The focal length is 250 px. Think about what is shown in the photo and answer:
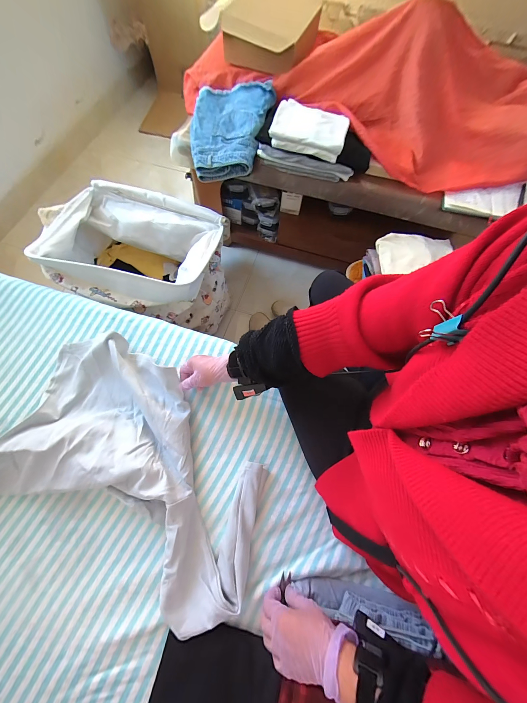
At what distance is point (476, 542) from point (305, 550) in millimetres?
426

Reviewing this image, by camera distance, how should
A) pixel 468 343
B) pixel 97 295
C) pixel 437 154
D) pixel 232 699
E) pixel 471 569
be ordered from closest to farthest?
pixel 471 569 < pixel 468 343 < pixel 232 699 < pixel 97 295 < pixel 437 154

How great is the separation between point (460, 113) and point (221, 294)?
0.976m

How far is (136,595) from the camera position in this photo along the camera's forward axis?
0.454 metres

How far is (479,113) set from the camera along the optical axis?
0.809 meters

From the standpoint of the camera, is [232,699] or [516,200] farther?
[516,200]

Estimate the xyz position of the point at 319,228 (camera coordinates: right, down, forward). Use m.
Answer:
(0.232, -0.510, 1.046)

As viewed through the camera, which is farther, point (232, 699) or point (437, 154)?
point (437, 154)

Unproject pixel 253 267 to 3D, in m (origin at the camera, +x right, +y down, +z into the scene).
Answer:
(-0.049, -0.411, 1.239)

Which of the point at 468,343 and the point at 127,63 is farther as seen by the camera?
the point at 127,63

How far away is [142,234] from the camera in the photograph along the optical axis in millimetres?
878

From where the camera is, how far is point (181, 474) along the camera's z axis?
50.2 cm

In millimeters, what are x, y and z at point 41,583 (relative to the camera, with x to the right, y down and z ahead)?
(-405, 423, 462)

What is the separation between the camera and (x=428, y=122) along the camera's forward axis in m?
0.821

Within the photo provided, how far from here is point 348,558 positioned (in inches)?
18.60

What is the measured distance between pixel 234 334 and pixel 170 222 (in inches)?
20.83

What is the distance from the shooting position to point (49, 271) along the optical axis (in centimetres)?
73.8

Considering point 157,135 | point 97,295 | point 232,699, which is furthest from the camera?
point 157,135

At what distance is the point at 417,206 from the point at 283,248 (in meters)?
0.552

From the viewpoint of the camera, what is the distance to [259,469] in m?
0.516

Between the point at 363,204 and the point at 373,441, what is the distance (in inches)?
33.72

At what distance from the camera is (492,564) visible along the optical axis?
0.490 feet

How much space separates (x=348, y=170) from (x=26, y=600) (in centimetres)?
127.9
